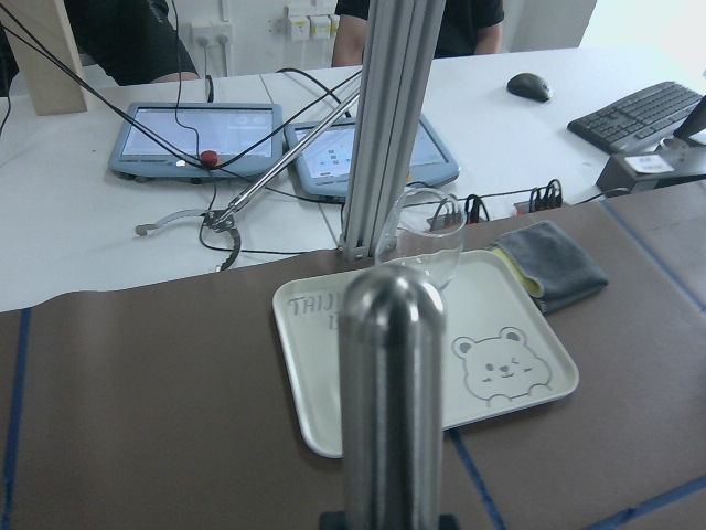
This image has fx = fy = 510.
Need depth of the point at 608,359 from the camera. [meters]
=> 0.661 m, roughly.
Roughly how far is the point at 321,314 from the point at 495,64 in the actual scene (meters)?
=> I get 0.957 m.
Need the farther of the point at 33,158 and the point at 321,314 from the camera.
=> The point at 33,158, it's more distant.
Find the distance between the point at 91,168 and the camera. [meters]
=> Maybe 0.832 m.
Camera distance of the point at 495,64 (meters)?
=> 1.290 m, roughly.
Estimate the distance between the camera and the point at 484,74. [meters]
=> It's roughly 1.244 m from the lens.
